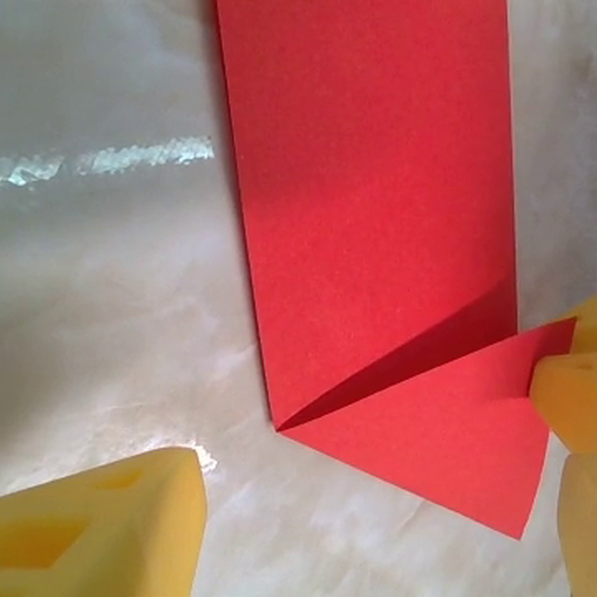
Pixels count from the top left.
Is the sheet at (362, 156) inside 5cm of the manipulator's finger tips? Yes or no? no
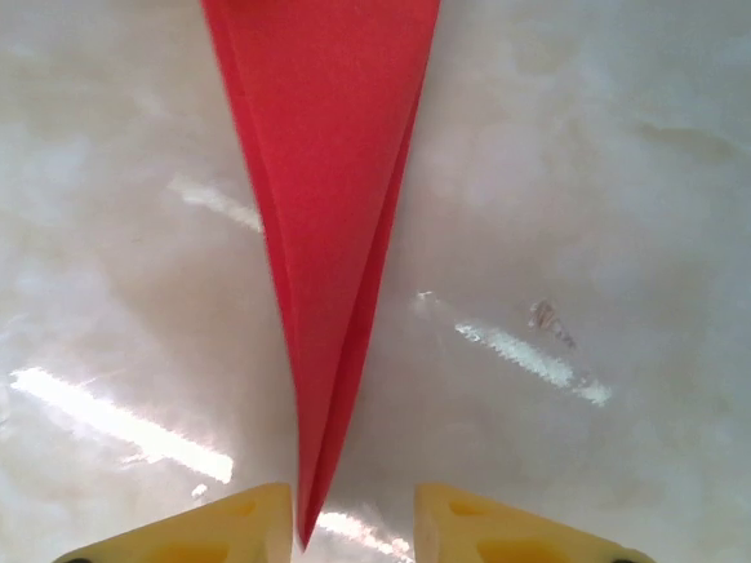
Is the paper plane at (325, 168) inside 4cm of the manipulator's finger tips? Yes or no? no
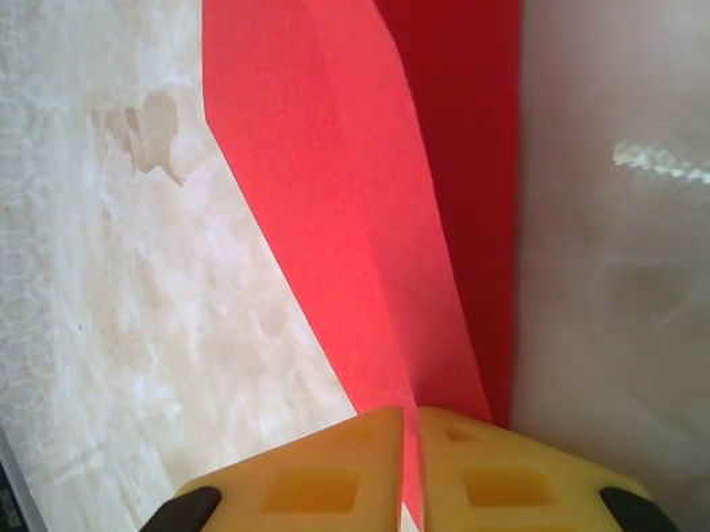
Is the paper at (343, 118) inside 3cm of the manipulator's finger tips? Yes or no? no
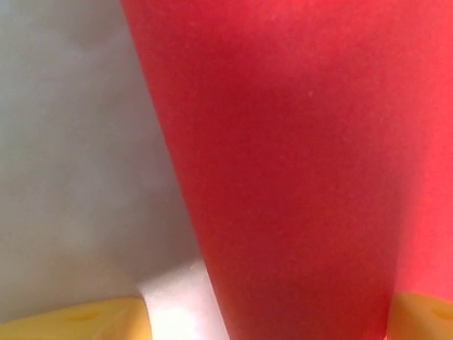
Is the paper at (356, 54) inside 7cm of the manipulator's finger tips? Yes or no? yes
